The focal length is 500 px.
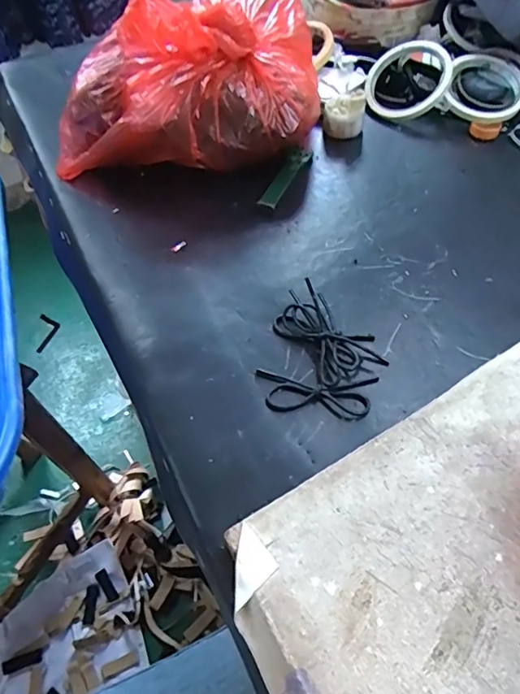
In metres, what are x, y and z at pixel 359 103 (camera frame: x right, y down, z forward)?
(0.101, -0.247, 0.510)

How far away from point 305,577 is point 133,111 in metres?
0.385

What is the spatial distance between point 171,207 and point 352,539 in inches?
13.14

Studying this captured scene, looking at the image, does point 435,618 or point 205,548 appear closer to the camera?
point 435,618

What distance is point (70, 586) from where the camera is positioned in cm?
91.0

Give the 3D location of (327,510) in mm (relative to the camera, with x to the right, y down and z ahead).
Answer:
(38, 92, 283)

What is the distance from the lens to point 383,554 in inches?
10.58

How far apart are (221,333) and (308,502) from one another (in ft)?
0.512

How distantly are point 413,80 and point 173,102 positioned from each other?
0.300m

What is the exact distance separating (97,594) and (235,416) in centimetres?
76.5

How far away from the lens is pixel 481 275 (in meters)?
0.418

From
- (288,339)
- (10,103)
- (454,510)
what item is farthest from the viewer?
(10,103)

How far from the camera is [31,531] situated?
994mm

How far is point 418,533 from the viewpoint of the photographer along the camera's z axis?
0.901ft

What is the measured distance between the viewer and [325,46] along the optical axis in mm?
586

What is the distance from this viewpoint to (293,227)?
46.0 centimetres

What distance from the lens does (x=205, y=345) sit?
14.99 inches

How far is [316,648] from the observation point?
0.244 m

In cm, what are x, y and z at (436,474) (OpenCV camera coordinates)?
(10.3, 7.4, 29.3)

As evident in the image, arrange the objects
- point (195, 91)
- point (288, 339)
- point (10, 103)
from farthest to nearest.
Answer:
1. point (10, 103)
2. point (195, 91)
3. point (288, 339)

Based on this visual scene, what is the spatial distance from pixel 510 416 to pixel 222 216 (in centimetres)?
29.1

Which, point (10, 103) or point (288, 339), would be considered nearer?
point (288, 339)

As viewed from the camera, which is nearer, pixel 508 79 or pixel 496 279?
pixel 496 279
